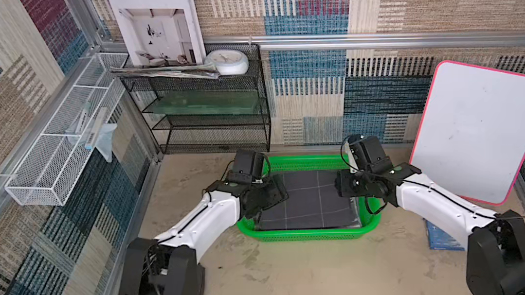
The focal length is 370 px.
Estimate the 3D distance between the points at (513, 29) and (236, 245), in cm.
92.7
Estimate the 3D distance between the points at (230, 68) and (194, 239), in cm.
51.2
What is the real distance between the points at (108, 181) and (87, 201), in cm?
10.8
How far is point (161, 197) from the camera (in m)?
1.110
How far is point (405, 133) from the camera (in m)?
1.239
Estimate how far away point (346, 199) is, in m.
1.029
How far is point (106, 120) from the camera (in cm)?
82.5
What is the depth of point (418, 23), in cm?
94.8
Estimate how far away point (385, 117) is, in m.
1.188
